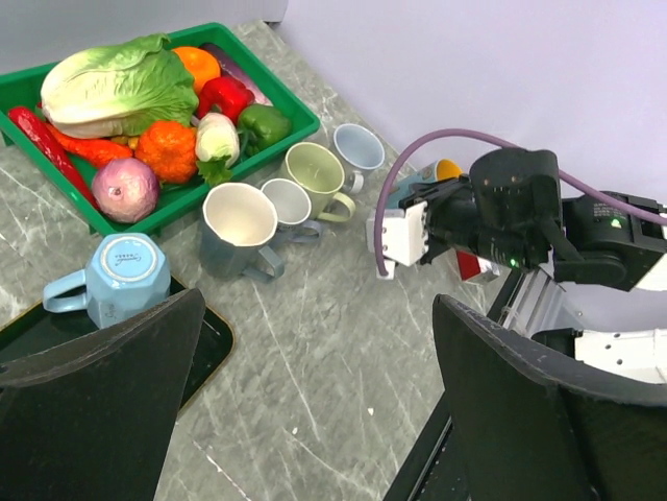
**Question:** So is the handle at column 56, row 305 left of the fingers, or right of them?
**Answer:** Left

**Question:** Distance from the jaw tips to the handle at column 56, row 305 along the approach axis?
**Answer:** Around 133 mm

